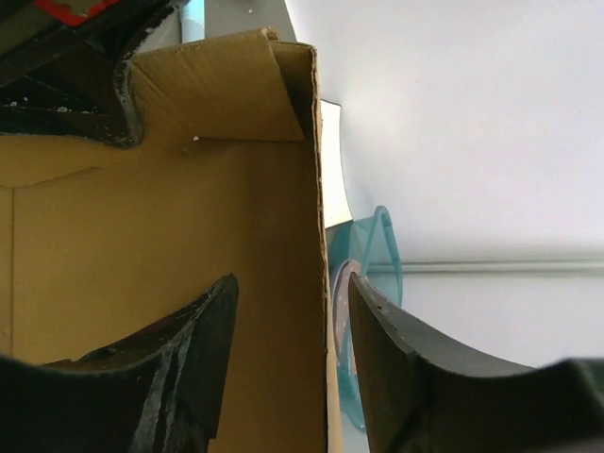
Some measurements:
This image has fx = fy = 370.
Query: Please report the distance between the lens and the spot at pixel (108, 217).
Result: 18.9 centimeters
Query: Please report the distance between the lens and the spot at pixel (30, 156).
Result: 17.2 centimeters
Query: Please report the distance between the lens and the spot at pixel (251, 159).
Result: 18.2 centimeters
Query: Please report the distance between the lens and the spot at pixel (460, 53).
Result: 55.9 centimeters
Query: Please report the distance between the lens and the spot at pixel (125, 80).
Result: 12.2 centimeters
Query: Please report the distance between the lens and the spot at pixel (577, 146).
Result: 59.6 centimeters
